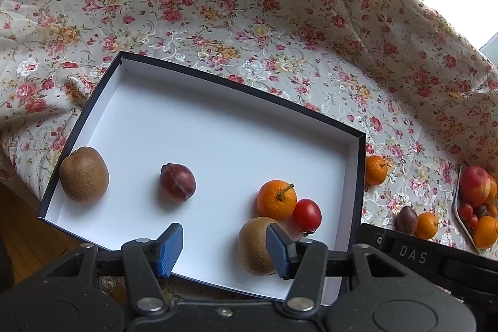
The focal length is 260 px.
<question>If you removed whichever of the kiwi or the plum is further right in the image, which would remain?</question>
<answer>The kiwi</answer>
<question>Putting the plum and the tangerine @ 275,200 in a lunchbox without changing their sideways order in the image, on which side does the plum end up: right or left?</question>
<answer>Left</answer>
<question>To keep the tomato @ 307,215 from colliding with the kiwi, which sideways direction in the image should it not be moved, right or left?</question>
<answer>Left</answer>
